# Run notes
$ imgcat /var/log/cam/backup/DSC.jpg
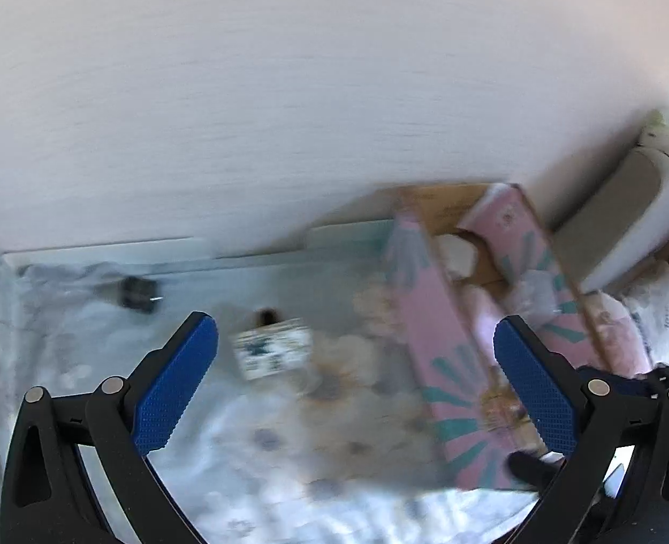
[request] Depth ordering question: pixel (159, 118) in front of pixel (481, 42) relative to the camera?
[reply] no
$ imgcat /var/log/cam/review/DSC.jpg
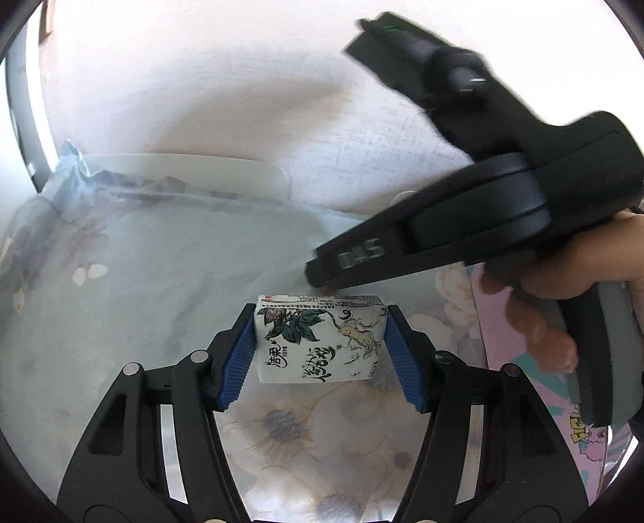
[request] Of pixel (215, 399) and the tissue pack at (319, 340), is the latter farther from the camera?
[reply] yes
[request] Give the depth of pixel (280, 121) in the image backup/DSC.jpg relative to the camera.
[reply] 0.211 m
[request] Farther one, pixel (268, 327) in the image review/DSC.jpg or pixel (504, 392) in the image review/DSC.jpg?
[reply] pixel (268, 327) in the image review/DSC.jpg
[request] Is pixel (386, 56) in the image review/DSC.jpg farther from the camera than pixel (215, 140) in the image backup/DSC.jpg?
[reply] no
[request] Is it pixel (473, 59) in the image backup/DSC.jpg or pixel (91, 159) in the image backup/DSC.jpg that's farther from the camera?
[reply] pixel (91, 159) in the image backup/DSC.jpg
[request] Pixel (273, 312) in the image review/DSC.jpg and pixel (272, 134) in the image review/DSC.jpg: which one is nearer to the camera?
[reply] pixel (273, 312) in the image review/DSC.jpg
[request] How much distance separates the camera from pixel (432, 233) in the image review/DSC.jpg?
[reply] 0.064 m
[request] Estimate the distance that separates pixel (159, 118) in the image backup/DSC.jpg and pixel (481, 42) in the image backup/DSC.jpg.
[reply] 0.233 m
